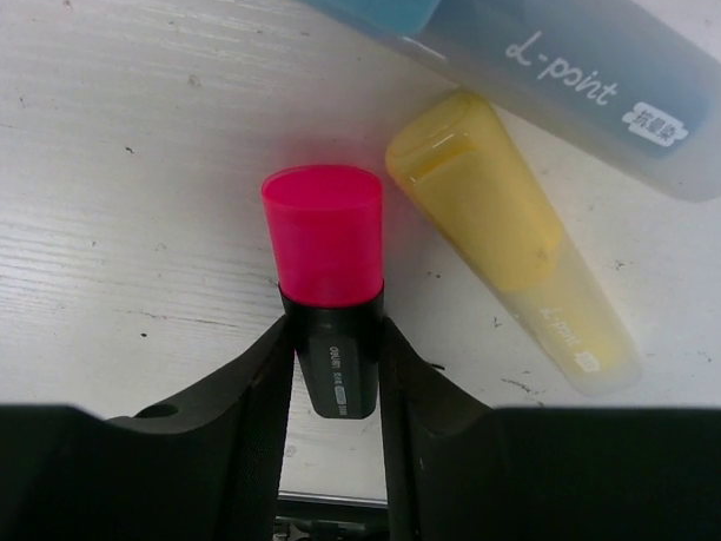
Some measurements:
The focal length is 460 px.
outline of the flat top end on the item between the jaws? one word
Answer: oval
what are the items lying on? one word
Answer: table
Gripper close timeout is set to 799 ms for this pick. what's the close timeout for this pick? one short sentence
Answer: The close timeout is 799 ms.
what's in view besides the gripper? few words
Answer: pink-and-black, yellow and blue highlighters
Give me the direct distance from the pink-capped highlighter at pixel (325, 251) to the light-blue bar at pixel (593, 74). Tell me briefly.
Answer: Around 6.1 centimetres, point to point.
